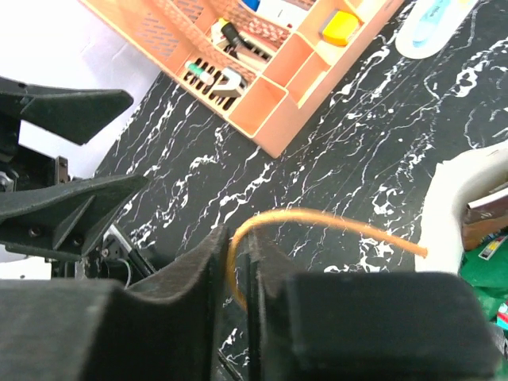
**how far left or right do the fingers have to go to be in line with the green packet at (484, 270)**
Something like 8.2 in to the right.

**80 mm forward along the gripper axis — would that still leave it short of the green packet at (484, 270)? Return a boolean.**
false

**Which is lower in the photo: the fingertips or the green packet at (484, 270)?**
In the photo, the green packet at (484, 270) appears lower than the fingertips.

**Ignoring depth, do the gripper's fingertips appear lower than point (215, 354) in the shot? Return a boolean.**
False.

